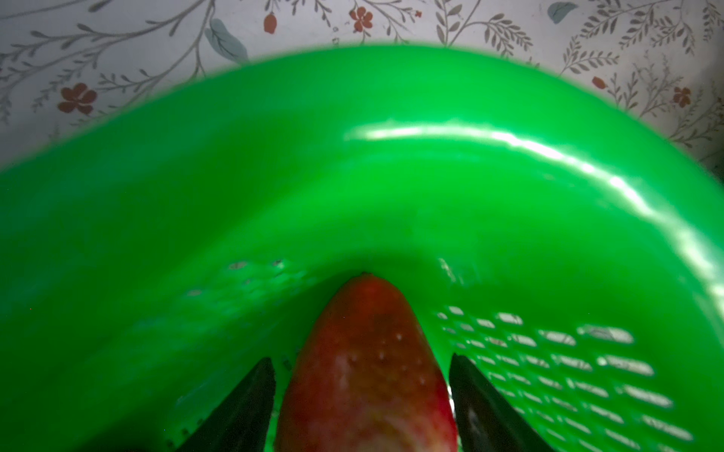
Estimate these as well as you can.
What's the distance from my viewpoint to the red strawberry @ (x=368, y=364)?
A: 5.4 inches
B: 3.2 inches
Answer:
B
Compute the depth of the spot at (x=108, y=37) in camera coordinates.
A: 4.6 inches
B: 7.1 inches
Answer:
A
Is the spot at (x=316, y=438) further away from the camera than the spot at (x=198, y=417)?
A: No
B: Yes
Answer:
A
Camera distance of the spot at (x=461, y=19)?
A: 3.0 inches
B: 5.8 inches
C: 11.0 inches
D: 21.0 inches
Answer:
B
